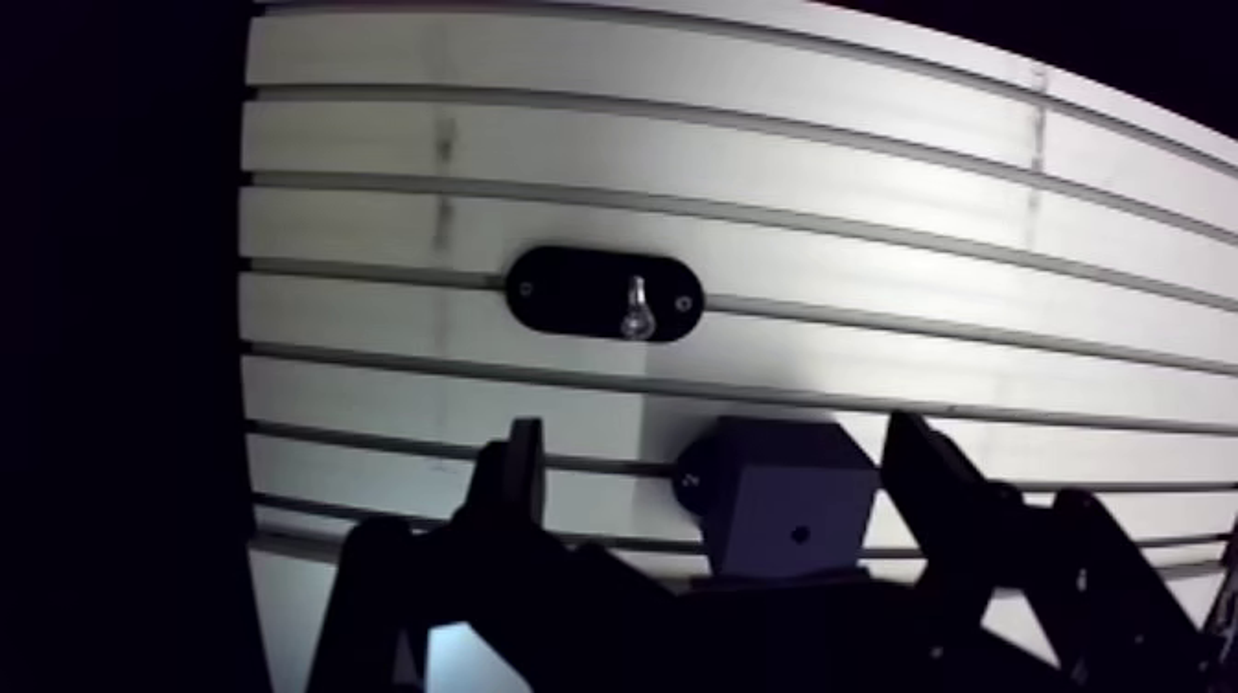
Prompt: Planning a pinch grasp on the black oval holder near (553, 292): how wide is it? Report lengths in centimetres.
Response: 4.5 cm

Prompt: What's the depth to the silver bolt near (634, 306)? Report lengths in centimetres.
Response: 35.1 cm

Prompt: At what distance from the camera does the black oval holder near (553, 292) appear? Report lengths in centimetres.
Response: 36.6 cm

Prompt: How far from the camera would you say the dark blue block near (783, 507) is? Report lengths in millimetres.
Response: 332 mm

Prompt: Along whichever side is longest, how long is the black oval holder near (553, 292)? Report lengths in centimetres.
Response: 10.7 cm

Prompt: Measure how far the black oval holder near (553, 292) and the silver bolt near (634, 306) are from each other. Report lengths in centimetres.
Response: 4.5 cm

